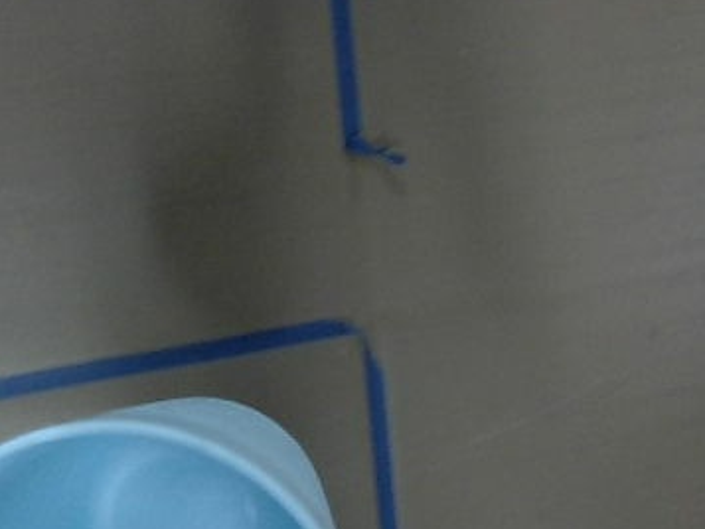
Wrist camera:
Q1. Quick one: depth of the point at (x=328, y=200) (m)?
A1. 0.455 m.

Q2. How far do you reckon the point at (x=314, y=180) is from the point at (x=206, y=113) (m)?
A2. 0.062 m.

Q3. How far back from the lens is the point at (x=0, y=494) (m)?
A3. 0.184 m.

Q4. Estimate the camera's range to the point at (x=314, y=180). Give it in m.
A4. 0.452 m.

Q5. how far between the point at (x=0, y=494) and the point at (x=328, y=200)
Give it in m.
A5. 0.288 m.

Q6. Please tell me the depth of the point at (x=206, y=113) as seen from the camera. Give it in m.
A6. 0.433 m.

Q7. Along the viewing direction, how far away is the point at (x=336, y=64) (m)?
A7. 0.449 m.

